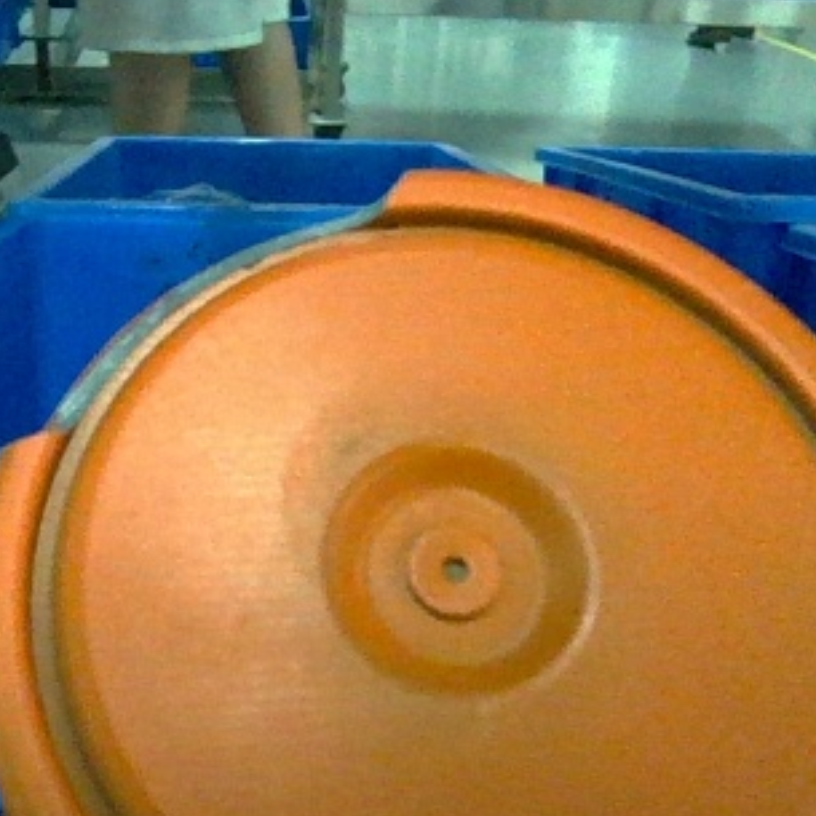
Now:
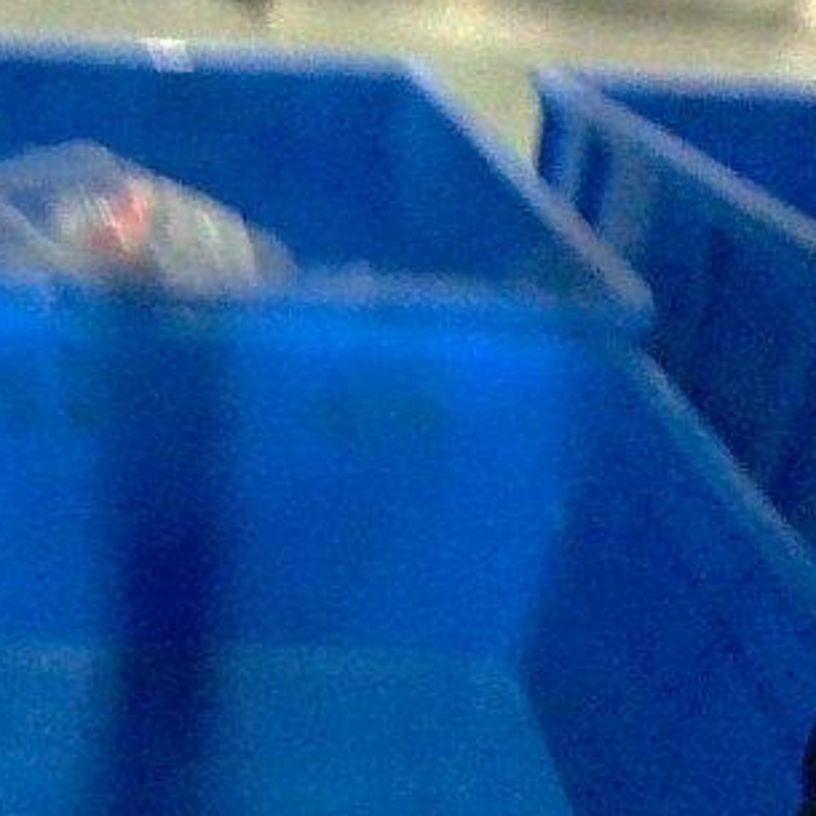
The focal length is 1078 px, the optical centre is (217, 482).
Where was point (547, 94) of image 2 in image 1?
[547, 157]
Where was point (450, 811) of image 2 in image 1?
hidden
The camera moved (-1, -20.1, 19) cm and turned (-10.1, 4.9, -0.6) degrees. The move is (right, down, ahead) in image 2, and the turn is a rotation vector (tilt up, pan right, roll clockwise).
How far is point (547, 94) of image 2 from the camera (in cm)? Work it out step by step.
Same point in image 1: (547, 157)
Lens distortion: small
Without the rotation = (547, 157) rotated by (10.1, -4.9, 0.6) degrees = (473, -51)
Shift in y = -51 − 94 = -145 px
Pixels from centre = -51 − 482 = -533 px
Depth = (focal length × move down − pixels from centre × move ahead) / shift = (1078 × (-20.1) − (-533) × 19) / (-145) = (-21667.8 − (-10127)) / (-145) = -11540.8 / (-145) = 79.6 cm
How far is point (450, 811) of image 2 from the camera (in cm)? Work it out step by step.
Same point in image 1: hidden, so can't triangulate
Estimated depth ≈ 41.1 cm
